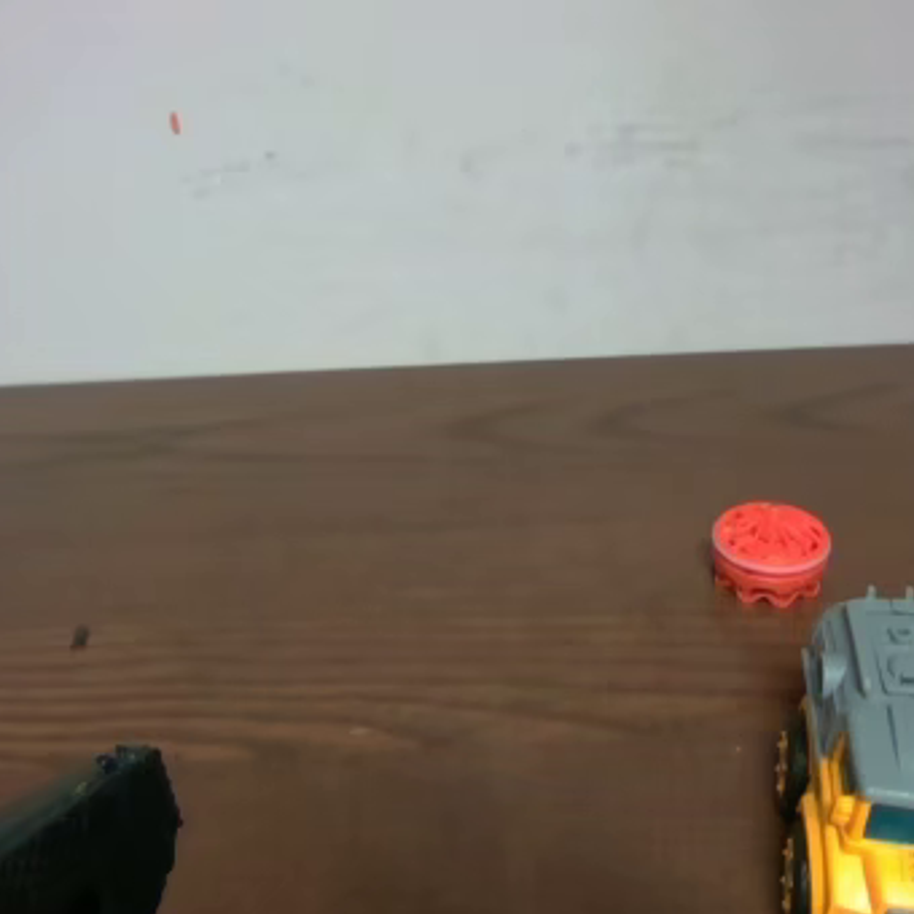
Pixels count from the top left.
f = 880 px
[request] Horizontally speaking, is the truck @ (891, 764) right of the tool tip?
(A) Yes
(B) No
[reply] A
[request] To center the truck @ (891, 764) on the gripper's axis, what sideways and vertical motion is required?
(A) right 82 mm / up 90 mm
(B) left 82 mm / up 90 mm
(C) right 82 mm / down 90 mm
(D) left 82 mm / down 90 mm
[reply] C
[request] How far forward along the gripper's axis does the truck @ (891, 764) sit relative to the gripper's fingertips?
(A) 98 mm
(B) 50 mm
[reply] A
